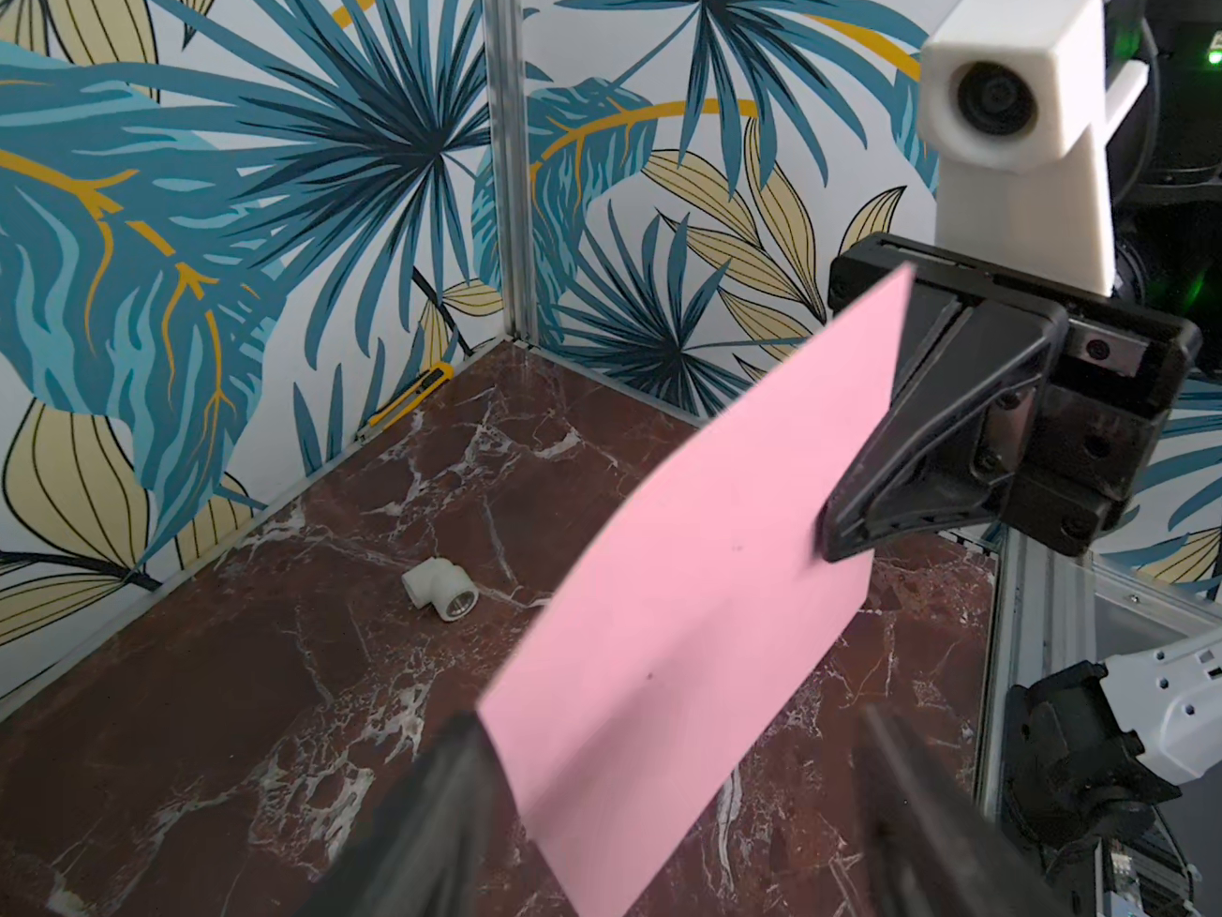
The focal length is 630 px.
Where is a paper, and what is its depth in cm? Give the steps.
Location: (674, 643)
Endpoints: (528, 832), (897, 353)
Size in pixels = sqrt((897 - 528)^2 + (832 - 353)^2) = 605 px
True size ≈ 12.0 cm
Depth = focal length * true size / size in pixels = 630 * 12.0 / 605 = 12.5 cm
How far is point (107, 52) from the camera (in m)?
0.46
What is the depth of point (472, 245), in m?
0.87
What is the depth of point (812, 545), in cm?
15.5
